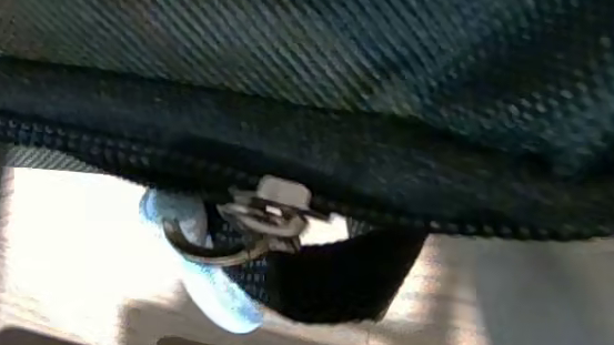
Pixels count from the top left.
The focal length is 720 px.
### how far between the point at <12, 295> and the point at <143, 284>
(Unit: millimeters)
Somewhere around 90 millimetres.

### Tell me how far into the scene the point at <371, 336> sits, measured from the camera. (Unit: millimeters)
The camera is 331 millimetres from the point at <371, 336>.

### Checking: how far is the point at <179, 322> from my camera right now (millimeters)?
Depth: 359 millimetres.

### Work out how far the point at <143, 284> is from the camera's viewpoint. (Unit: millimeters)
The depth is 354 millimetres.

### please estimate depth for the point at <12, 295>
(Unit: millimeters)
387 millimetres, roughly.

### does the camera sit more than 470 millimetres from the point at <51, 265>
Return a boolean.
False

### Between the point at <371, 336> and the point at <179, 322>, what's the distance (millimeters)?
Close to 94 millimetres.

